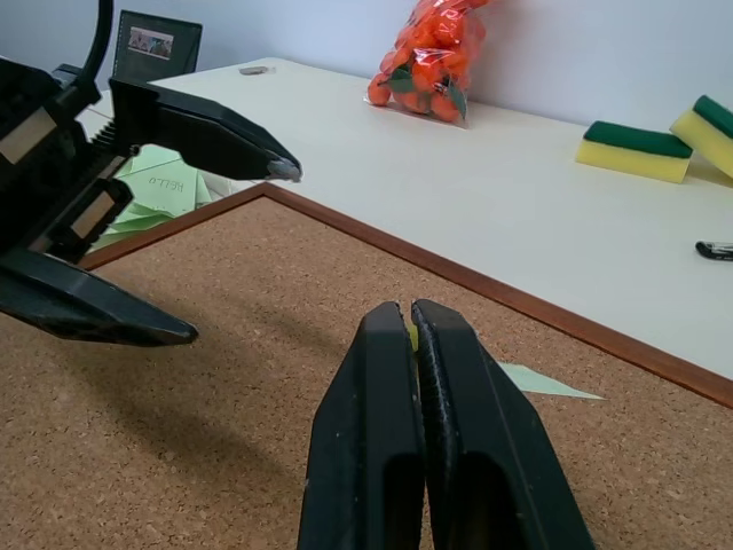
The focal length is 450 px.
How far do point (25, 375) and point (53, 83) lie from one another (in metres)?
0.149

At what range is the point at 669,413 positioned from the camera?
0.201m

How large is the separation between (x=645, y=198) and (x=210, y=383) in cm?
40.0

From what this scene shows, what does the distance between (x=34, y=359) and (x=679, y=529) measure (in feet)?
0.946

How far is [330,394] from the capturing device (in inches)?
2.72

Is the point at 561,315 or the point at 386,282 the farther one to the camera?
the point at 386,282

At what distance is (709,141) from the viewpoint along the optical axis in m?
0.425

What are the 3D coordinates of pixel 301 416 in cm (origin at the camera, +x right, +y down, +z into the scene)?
(-2.7, 6.3, 19.6)

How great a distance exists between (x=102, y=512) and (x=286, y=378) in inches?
3.43

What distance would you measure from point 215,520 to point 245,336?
0.313 ft

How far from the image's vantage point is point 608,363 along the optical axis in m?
0.225

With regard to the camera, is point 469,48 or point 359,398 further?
point 469,48

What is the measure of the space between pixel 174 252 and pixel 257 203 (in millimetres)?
85

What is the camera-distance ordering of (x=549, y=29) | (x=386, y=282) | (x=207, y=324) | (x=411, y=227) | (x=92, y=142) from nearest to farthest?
1. (x=92, y=142)
2. (x=207, y=324)
3. (x=386, y=282)
4. (x=411, y=227)
5. (x=549, y=29)

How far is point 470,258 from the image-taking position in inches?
12.63

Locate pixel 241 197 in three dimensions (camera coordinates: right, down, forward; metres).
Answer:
(-0.099, -0.060, 0.366)

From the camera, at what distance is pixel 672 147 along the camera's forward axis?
1.441 feet

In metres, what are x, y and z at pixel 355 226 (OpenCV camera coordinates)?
(-0.006, -0.033, 0.329)

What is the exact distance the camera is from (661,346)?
0.252 meters

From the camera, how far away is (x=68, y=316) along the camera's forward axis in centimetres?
13.6

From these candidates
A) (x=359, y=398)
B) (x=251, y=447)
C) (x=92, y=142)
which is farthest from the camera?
(x=251, y=447)

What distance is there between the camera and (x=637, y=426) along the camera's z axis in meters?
0.195

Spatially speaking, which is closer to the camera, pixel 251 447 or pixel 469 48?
pixel 251 447
